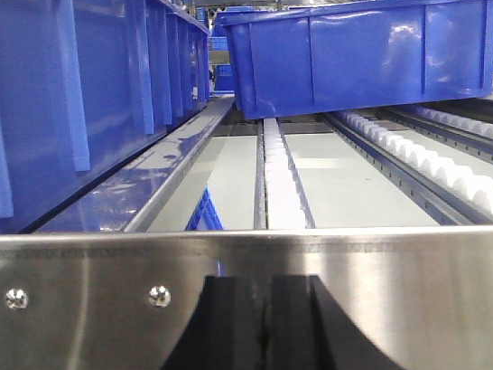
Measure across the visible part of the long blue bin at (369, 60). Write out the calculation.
Physical size ≈ 16.7 cm
Edges: (364, 2), (373, 106)
Size in the image = √((373 - 364)² + (106 - 2)²) = 104 px
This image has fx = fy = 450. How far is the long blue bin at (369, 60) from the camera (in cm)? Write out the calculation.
Distance = focal length · physical size / size in the image = 450 · 16.7 / 104 = 72.3 cm
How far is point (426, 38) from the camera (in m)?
0.738
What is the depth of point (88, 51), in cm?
32.7
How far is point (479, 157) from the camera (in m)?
0.583
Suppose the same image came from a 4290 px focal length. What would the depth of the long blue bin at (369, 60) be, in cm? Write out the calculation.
Distance = focal length · physical size / size in the image = 4290 · 16.7 / 104 = 688.9 cm
